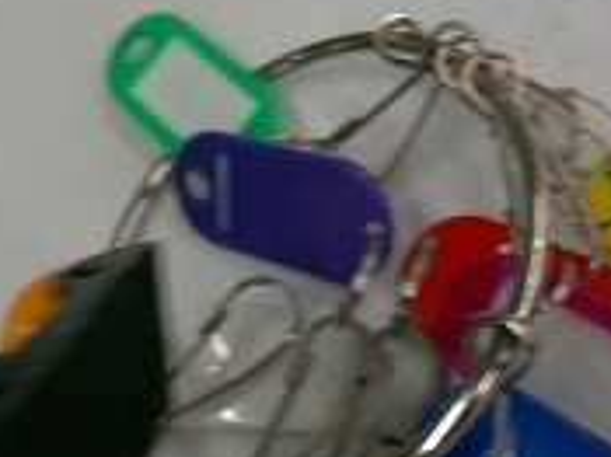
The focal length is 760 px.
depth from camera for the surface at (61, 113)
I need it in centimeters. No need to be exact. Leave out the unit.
18
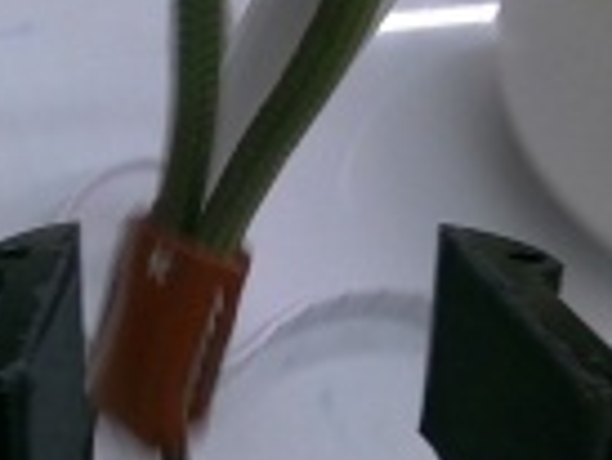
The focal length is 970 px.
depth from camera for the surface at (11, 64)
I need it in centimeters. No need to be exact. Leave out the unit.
25
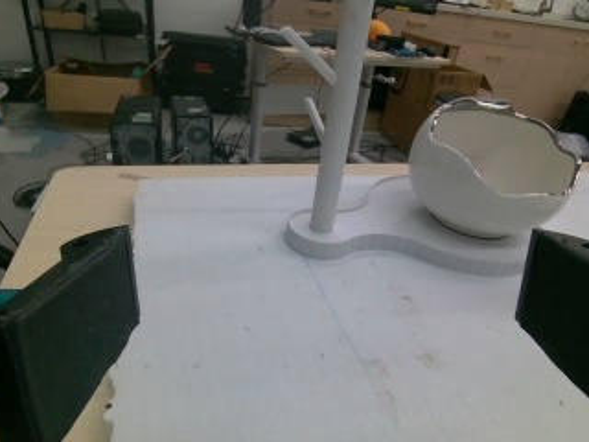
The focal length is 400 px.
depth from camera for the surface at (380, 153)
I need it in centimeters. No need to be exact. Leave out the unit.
244
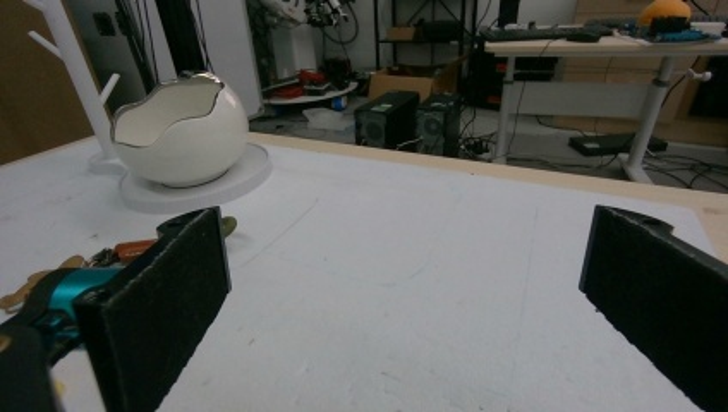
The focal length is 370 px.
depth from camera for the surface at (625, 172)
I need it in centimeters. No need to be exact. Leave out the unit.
177
